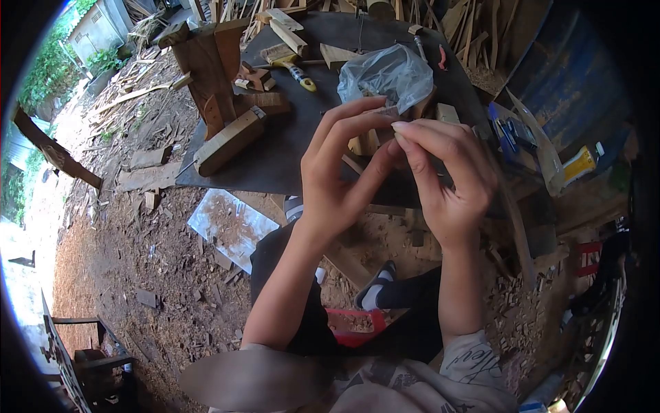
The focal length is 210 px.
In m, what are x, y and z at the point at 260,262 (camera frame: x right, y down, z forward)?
(-0.113, 0.095, 0.351)

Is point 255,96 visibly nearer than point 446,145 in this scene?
No

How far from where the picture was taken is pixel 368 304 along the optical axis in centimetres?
82.0

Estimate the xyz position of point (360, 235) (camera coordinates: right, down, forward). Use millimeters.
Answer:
(182, 142, 1077)

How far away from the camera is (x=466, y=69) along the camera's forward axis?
163.6 centimetres

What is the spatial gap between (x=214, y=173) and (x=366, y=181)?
0.770ft

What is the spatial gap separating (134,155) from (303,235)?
2.10 metres

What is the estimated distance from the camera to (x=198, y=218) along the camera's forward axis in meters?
1.14

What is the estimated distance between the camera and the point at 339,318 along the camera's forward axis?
97.1 centimetres

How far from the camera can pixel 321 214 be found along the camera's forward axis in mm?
211

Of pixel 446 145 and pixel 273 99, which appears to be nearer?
pixel 446 145

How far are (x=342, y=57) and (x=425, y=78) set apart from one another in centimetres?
16.4

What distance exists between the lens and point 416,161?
15.9 cm

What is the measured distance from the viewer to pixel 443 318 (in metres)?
0.28

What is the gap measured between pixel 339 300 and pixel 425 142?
3.294ft

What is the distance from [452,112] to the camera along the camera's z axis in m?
0.30

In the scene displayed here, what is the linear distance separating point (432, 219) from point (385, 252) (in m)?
0.90

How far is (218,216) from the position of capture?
1147 mm

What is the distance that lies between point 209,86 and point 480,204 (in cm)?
33.5

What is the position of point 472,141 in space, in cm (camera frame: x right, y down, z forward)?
(11.7, -5.3, 13.2)
